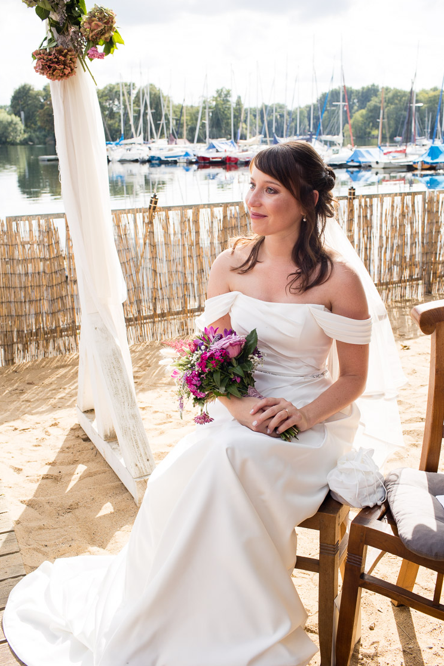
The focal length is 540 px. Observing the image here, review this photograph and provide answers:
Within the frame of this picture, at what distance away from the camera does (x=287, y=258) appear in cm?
208

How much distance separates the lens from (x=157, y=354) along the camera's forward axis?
494 centimetres

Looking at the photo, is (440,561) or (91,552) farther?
(91,552)

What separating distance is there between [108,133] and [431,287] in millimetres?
48899

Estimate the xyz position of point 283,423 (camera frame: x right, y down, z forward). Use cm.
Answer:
(20, 29, 172)

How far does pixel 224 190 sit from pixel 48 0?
21965 millimetres

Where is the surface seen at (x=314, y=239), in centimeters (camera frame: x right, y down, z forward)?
(35, -36, 204)

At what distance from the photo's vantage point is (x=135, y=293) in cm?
504

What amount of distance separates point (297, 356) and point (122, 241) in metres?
3.27

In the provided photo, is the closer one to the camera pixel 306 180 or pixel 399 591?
pixel 399 591

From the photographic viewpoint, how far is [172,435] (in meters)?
3.45

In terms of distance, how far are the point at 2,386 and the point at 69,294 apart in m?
0.98

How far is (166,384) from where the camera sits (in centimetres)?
432

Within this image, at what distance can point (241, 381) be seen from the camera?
1.84 m

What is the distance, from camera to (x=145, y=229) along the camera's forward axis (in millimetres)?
4979

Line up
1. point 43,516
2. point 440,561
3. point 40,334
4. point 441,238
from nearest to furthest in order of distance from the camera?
point 440,561
point 43,516
point 40,334
point 441,238

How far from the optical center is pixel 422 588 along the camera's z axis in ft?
6.90

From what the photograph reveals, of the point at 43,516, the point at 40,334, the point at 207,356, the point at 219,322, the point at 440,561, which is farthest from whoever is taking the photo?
the point at 40,334

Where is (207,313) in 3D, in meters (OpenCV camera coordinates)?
(-0.06, -0.08, 2.16)

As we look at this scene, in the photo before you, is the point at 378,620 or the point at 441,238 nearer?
the point at 378,620

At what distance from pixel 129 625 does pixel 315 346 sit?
108 cm

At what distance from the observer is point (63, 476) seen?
3020 millimetres

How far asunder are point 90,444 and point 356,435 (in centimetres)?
186
